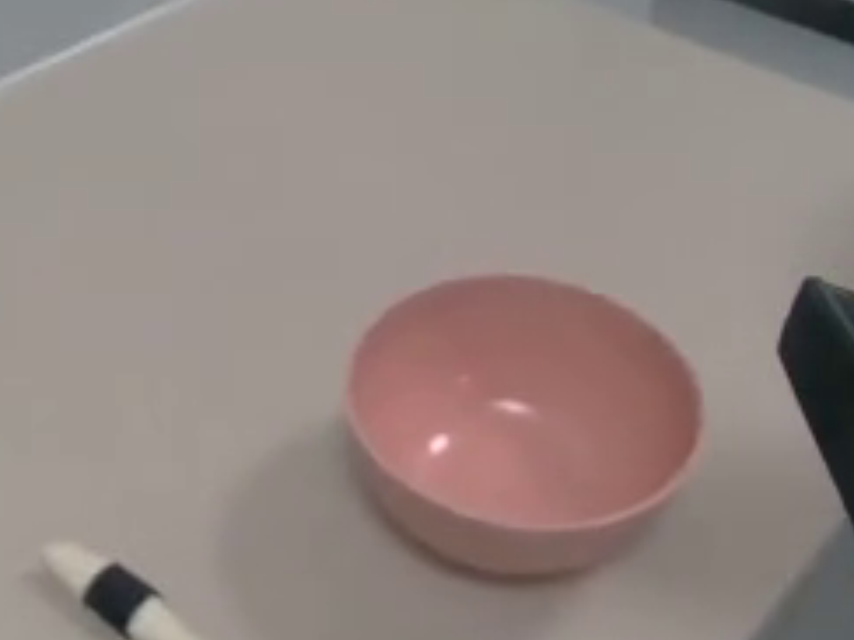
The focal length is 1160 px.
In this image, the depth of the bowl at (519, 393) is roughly 55.6 cm.
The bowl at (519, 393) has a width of 14.6 cm.
